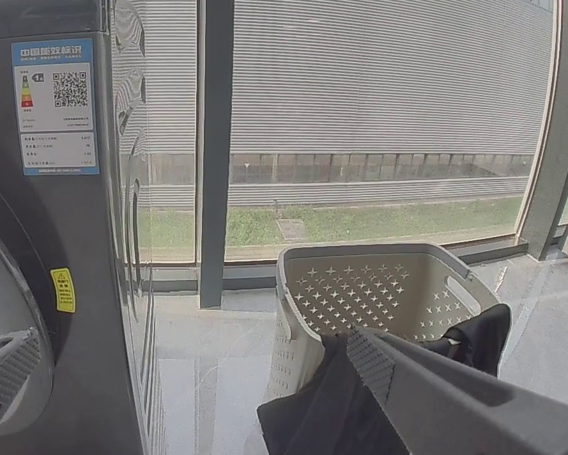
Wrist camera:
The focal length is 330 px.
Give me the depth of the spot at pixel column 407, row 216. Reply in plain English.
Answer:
From the lens, the spot at pixel column 407, row 216 is about 1242 millimeters away.
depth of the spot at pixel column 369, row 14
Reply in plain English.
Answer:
The photo places the spot at pixel column 369, row 14 at a depth of 857 millimeters.
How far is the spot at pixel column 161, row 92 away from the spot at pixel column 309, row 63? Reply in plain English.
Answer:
The distance from the spot at pixel column 161, row 92 to the spot at pixel column 309, row 63 is 422 millimeters.
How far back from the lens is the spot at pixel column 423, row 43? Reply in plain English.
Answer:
From the viewpoint of this photo, the spot at pixel column 423, row 43 is 951 millimeters away.
